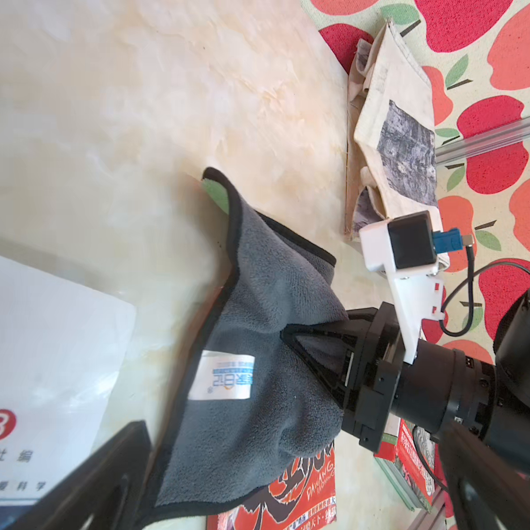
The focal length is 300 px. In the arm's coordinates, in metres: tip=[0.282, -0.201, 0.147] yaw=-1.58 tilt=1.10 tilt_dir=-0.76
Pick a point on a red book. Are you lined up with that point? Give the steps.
Red book: pixel (288, 504)
Going straight down, the gripper lands at: (107, 392)
Offset right in the picture: about 0.158 m
Offset up in the picture: about -0.104 m
Picture right, in the arm's axes = (cos(yaw), sin(yaw)) = (cos(-1.58), sin(-1.58)) = (-0.009, -1.000)
Picture up, in the arm's axes = (-sin(yaw), cos(yaw)) = (1.000, -0.009)
Move = offset right * picture right + offset up * picture up = 0.158 * (-0.009, -1.000) + (-0.104) * (1.000, -0.009) = (-0.105, -0.157) m
Goal = tip + move = (0.282, -0.201) + (-0.105, -0.157) = (0.177, -0.358) m
Distance to move = sqrt((-0.105)^2 + (-0.157)^2) = 0.189 m
Lined up (within 0.02 m)? 0.189 >= 0.02, so no
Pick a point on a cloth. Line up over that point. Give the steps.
Cloth: pixel (256, 325)
Going straight down, the gripper lands at: (107, 392)
Offset right in the picture: about 0.090 m
Offset up in the picture: about 0.039 m
Picture right, in the arm's axes = (cos(yaw), sin(yaw)) = (cos(-1.58), sin(-1.58)) = (-0.009, -1.000)
Picture up, in the arm's axes = (-sin(yaw), cos(yaw)) = (1.000, -0.009)
Move = offset right * picture right + offset up * picture up = 0.090 * (-0.009, -1.000) + 0.039 * (1.000, -0.009) = (0.038, -0.090) m
Goal = tip + move = (0.282, -0.201) + (0.038, -0.090) = (0.320, -0.291) m
Distance to move = sqrt(0.038^2 + (-0.090)^2) = 0.098 m
Already lined up (within 0.02 m)? 0.098 >= 0.02, so no
